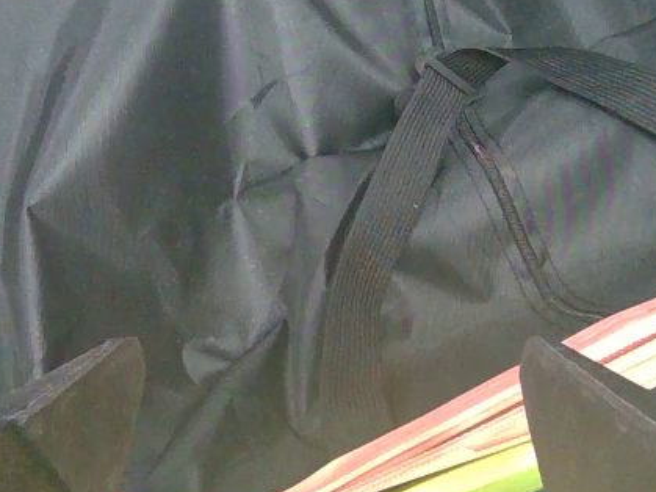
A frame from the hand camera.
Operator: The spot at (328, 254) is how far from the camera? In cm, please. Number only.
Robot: 26.5
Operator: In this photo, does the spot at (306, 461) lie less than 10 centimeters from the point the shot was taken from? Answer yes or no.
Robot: no
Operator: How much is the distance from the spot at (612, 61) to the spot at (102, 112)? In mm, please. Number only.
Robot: 198
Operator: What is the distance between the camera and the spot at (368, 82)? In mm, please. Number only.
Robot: 293
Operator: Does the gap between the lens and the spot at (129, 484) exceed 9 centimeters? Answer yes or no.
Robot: yes
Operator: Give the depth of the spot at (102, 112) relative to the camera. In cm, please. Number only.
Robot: 25.7
